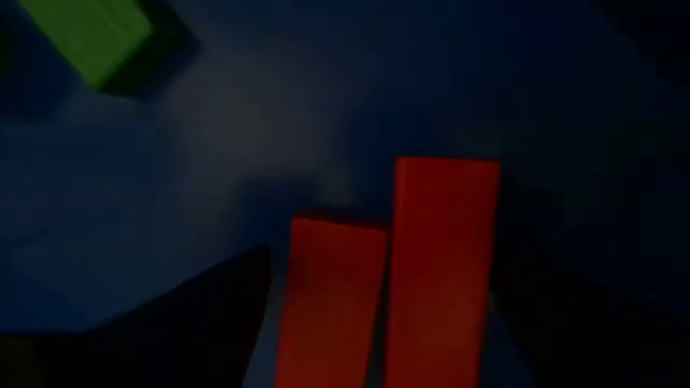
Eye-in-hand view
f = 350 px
(1) Moving leftward in the image from the green block at (97,30), is the gripper heading away from or toward the red block at (446,188)? Return JSON.
Solution: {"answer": "away from"}
(2) To push the green block at (97,30) away from the red block at (446,188), should I put my hand on the right or left side of the green block at (97,30), as seen from the camera? Return JSON.
Solution: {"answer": "right"}
(3) If this photo were flipped upside down, would the red block at (446,188) appear below the green block at (97,30)? Return JSON.
Solution: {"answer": "no"}
